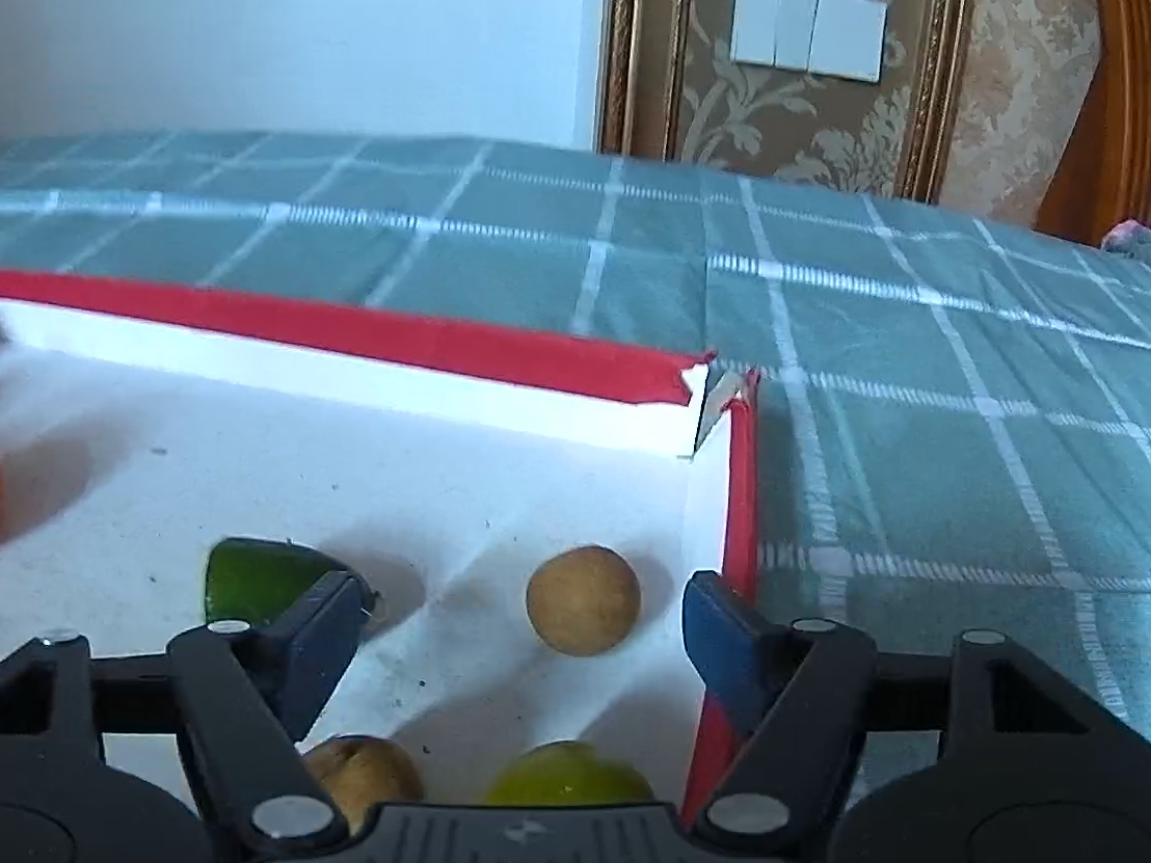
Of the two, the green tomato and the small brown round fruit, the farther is the small brown round fruit.
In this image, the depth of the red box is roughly 0.247 m.
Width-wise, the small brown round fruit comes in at 0.027 m.
